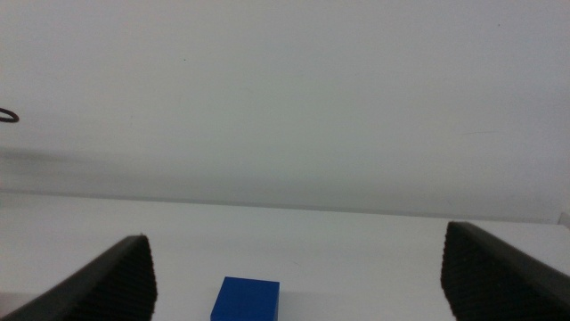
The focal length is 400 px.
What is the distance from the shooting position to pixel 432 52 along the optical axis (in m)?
0.570

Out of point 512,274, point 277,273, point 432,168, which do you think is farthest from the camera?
point 432,168

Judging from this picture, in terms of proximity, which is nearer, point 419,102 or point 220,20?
point 220,20

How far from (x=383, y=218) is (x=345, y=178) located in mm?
89

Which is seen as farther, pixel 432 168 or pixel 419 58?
pixel 432 168

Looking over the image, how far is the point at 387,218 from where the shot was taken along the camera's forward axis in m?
0.602

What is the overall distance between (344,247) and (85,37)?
457 mm

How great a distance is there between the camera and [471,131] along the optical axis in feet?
2.015

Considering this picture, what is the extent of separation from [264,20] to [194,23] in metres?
0.096

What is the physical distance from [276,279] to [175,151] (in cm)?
28.0

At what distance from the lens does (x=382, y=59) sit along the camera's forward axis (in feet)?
1.883

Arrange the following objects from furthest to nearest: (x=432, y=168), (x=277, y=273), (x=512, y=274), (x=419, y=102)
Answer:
(x=432, y=168) > (x=419, y=102) > (x=277, y=273) > (x=512, y=274)

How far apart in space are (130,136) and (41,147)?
0.142 m

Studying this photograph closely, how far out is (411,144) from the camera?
62.2 cm

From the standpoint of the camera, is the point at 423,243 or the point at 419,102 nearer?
the point at 423,243

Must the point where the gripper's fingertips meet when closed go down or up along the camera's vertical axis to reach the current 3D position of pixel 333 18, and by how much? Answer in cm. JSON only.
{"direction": "up", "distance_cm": 23.0}

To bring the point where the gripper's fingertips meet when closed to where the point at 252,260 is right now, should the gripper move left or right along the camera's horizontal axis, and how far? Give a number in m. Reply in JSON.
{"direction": "left", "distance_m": 0.039}

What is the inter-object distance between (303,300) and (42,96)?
18.91 inches

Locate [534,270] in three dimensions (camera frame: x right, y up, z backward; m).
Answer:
(0.059, -0.025, -0.093)

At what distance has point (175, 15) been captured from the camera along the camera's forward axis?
55.3 centimetres

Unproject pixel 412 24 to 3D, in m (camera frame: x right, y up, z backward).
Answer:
(0.184, 0.190, -0.556)

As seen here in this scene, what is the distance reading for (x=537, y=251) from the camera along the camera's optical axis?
53.7cm

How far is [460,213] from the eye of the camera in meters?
0.666

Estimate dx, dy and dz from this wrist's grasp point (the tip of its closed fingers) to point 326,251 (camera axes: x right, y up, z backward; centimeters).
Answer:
(5.3, -8.1, -39.0)

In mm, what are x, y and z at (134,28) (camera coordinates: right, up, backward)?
(-201, 186, -560)

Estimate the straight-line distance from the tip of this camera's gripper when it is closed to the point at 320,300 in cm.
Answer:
32.8

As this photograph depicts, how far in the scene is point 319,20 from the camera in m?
0.554
